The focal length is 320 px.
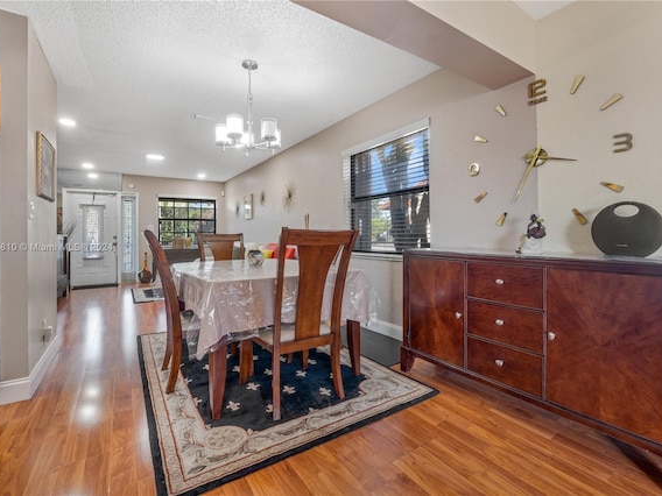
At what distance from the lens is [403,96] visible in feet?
10.4

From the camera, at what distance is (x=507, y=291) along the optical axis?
1.81 meters

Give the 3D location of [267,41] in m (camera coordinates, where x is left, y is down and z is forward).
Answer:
(0.46, -1.52, 2.38)

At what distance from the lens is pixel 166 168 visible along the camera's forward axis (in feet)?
22.5

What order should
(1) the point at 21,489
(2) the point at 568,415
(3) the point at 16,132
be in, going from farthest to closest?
(3) the point at 16,132 → (2) the point at 568,415 → (1) the point at 21,489

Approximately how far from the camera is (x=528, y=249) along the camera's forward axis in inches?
78.4

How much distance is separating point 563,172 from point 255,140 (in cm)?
393

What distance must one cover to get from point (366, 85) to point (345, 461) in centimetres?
303

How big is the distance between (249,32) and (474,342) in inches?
101

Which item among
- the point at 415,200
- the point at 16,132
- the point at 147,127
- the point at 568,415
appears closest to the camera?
the point at 568,415

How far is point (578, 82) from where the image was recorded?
6.47 feet

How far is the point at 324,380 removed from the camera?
225 centimetres

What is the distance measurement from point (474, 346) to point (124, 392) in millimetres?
2247

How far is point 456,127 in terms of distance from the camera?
8.82ft

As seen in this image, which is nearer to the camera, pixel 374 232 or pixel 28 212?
pixel 28 212

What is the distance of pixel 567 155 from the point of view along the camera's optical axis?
203cm

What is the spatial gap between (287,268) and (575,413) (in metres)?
1.87

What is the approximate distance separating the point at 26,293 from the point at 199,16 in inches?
82.7

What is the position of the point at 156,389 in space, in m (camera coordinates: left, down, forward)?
(1.14, 0.93, 2.14)

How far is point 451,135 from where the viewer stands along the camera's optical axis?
2727 mm

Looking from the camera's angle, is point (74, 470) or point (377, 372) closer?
point (74, 470)

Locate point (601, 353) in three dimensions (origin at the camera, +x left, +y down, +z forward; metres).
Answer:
(-1.24, 0.48, 1.46)

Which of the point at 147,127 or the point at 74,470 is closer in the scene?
the point at 74,470
